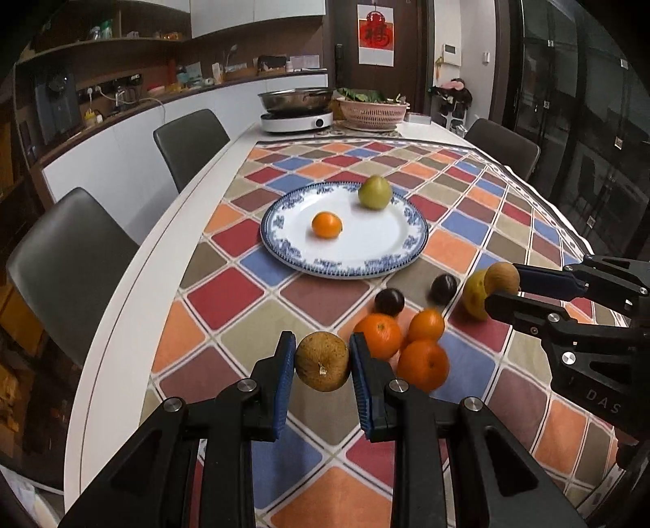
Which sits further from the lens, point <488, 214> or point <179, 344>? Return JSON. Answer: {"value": "point <488, 214>"}
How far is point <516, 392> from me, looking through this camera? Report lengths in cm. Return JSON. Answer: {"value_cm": 15.6}
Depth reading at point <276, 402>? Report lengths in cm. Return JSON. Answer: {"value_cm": 7.3}
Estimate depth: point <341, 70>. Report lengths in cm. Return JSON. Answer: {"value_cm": 168.1}
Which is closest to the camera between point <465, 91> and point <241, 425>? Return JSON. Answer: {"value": "point <241, 425>"}
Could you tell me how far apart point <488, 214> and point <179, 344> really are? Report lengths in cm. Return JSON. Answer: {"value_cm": 48.6}
